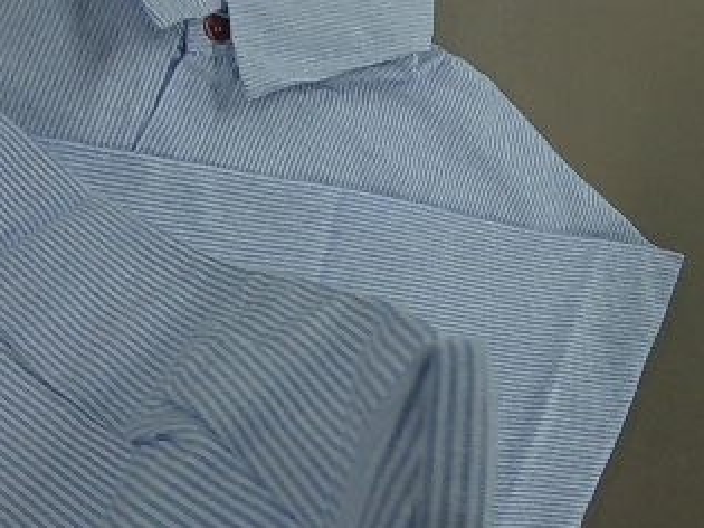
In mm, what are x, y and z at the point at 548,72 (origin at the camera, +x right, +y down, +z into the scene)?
(101, -98, 527)

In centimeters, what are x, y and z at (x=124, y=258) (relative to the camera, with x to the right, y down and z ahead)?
(-9.2, -0.3, 42.7)

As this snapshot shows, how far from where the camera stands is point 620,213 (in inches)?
21.34

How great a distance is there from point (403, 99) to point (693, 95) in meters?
0.185

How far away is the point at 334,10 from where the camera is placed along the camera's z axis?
46.8 centimetres

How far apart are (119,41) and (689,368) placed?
13.38 inches

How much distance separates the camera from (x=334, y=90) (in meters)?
0.476

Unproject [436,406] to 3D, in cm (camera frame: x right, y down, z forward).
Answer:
(1.4, 2.3, 17.5)

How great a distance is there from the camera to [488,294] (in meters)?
0.506

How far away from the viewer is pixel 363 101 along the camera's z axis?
1.580 ft

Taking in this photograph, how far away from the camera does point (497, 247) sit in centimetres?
50.9

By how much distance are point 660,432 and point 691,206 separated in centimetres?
12.3

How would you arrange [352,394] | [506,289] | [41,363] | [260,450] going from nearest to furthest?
[352,394] → [260,450] → [41,363] → [506,289]

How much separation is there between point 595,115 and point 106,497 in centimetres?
31.1

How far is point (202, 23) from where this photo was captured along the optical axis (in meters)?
0.449

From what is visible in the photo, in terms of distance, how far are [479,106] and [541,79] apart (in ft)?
0.141

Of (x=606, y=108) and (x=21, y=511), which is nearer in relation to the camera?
(x=21, y=511)

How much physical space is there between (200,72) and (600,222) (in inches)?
8.79

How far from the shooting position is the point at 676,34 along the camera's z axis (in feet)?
1.853

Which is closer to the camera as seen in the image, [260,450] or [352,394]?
[352,394]

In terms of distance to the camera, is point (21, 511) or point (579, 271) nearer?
point (21, 511)

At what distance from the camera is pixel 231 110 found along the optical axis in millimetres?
455

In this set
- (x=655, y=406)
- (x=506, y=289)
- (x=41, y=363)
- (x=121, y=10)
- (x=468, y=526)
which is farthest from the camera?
(x=655, y=406)
